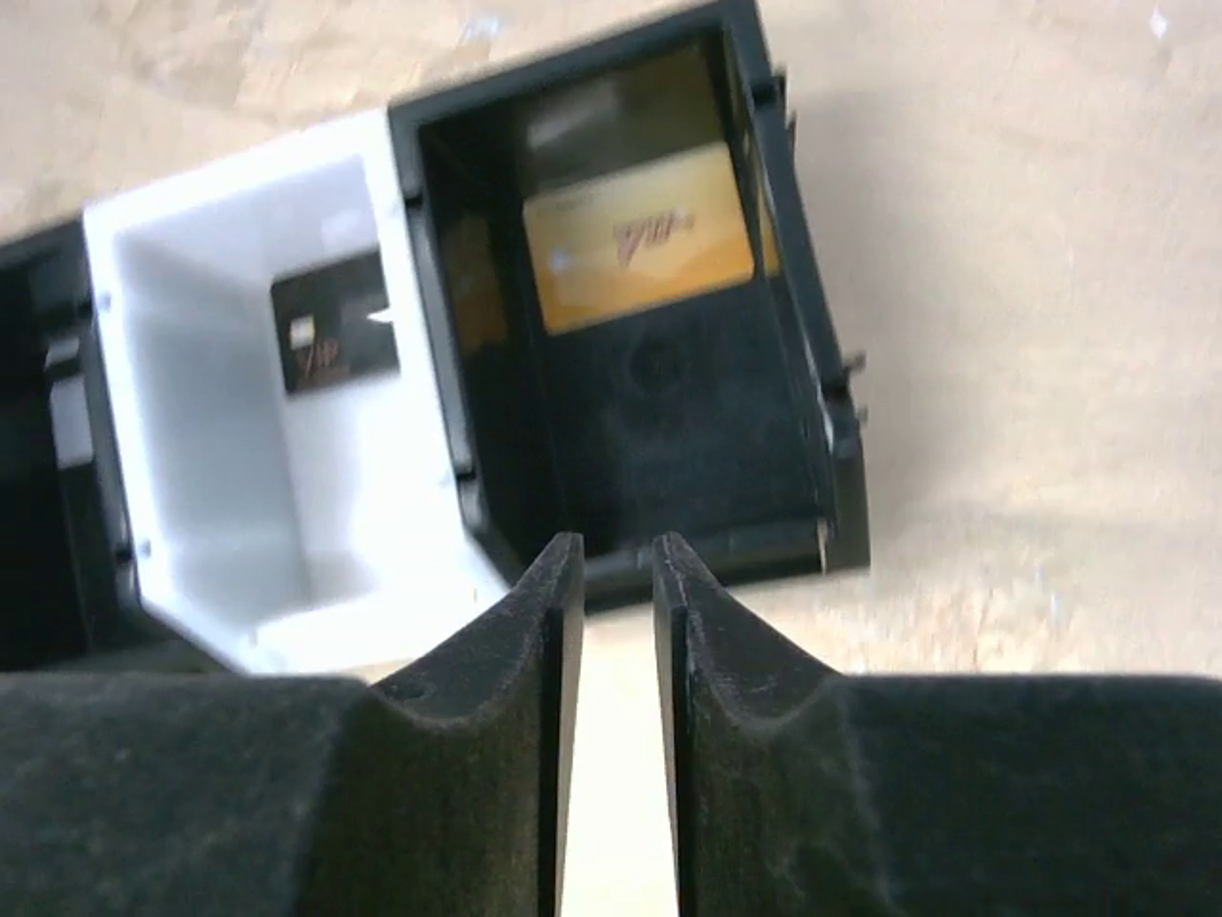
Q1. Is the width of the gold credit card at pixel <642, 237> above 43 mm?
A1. Yep

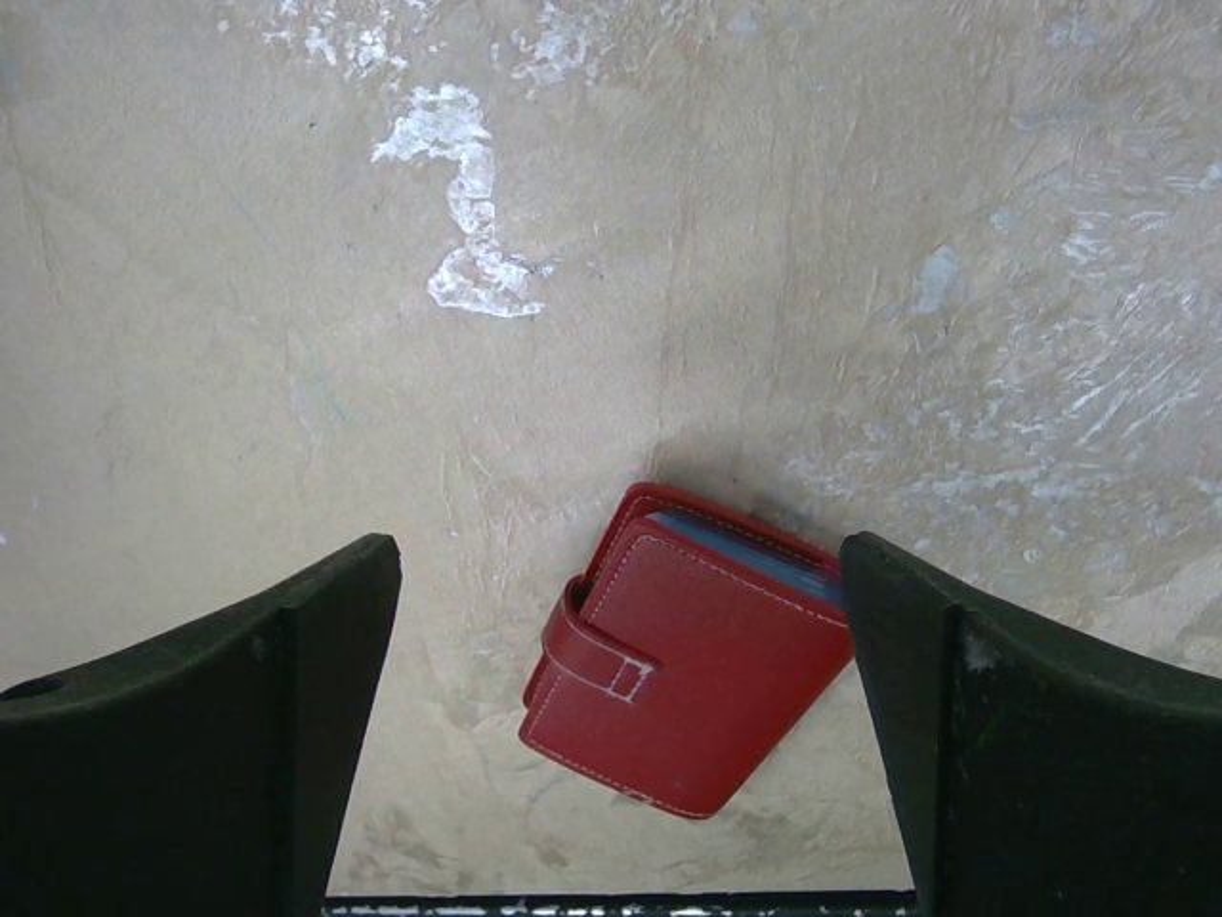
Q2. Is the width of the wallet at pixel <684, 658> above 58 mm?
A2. Yep

